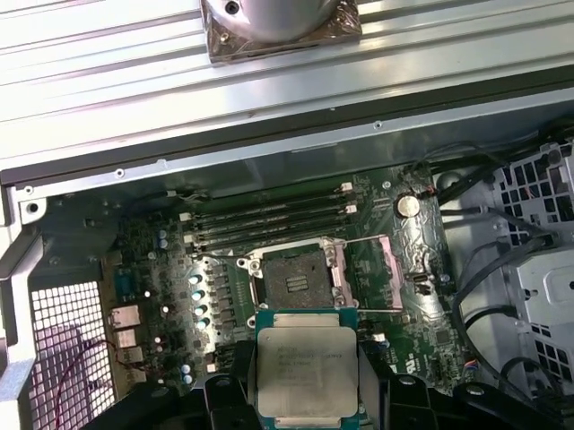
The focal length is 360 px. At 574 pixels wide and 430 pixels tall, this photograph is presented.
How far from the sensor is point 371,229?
1.081 feet

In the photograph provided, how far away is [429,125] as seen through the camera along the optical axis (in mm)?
190

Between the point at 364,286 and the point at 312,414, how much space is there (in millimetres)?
185

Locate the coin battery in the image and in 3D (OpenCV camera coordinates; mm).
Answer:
[407, 204], at (113, -13, 326)

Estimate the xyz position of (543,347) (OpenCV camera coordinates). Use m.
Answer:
(0.230, 0.114, 0.312)

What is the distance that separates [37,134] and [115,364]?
249 mm

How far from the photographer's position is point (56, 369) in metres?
0.23

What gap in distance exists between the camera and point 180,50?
37.2cm

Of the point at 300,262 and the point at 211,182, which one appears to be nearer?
the point at 211,182

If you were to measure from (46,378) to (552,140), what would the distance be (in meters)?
0.39

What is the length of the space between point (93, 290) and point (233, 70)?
0.822 feet

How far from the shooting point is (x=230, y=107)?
36.8 cm

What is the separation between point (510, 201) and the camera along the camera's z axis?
1.057 ft

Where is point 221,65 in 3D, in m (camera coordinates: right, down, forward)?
(-0.067, -0.160, 0.370)

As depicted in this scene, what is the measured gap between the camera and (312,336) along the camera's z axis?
6.12 inches

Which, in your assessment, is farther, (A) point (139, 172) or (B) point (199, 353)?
(B) point (199, 353)

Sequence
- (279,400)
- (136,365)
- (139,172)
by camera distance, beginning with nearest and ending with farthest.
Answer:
(279,400) → (139,172) → (136,365)

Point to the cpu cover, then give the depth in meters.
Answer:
[393, 275], 0.326 meters

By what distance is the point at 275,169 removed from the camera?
267 millimetres
